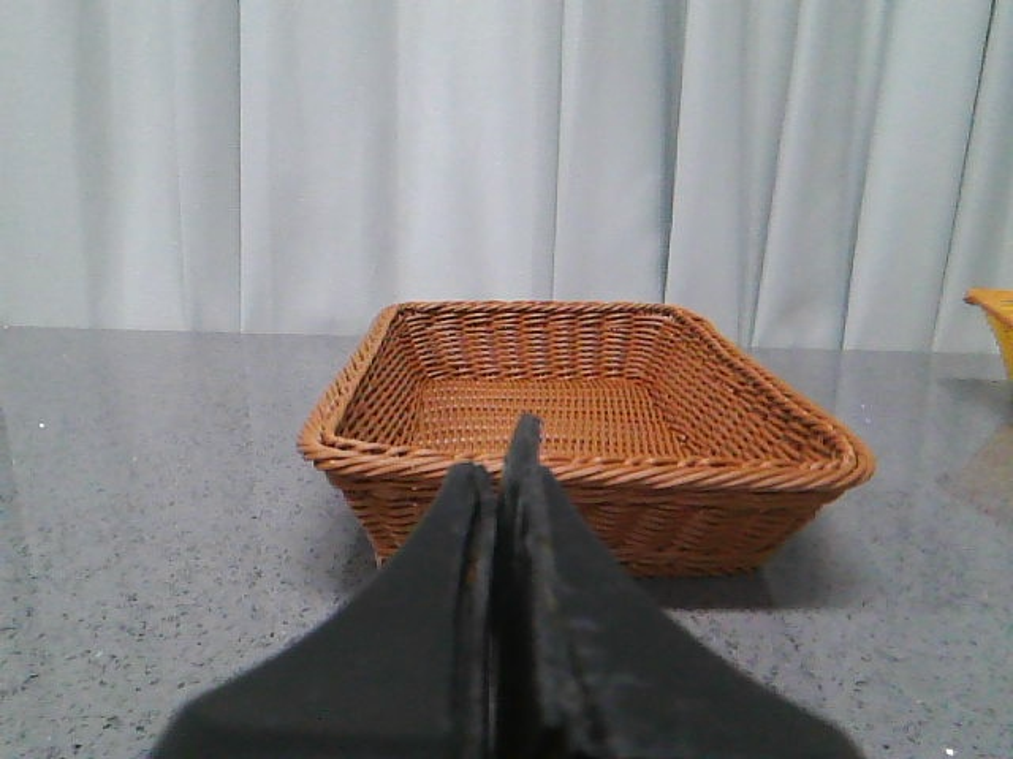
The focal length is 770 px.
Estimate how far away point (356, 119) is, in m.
0.75
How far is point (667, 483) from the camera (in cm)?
29.9
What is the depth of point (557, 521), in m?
0.10
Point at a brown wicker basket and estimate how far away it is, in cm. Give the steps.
Position in the image: (584, 475)
Endpoints: (305, 422), (869, 450)
Size in the image = sqrt((869 - 305)**2 + (450 - 422)**2) = 565 px
Actual size ~ 24.0 cm
Distance from the camera = focal length * actual size / size in the image = 770 * 24.0 / 565 = 32.7 cm
